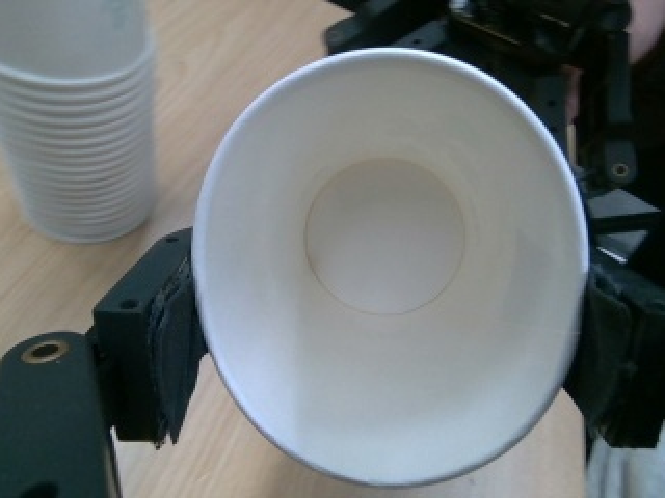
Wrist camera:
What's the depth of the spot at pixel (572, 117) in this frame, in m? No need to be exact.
about 0.18 meters
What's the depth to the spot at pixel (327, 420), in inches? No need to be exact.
about 3 inches
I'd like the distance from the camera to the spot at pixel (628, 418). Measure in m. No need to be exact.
about 0.08 meters
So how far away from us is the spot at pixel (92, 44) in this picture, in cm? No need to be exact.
about 17 centimeters
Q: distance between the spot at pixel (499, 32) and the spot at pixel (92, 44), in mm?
about 156 millimeters
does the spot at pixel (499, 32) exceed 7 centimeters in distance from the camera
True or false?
true
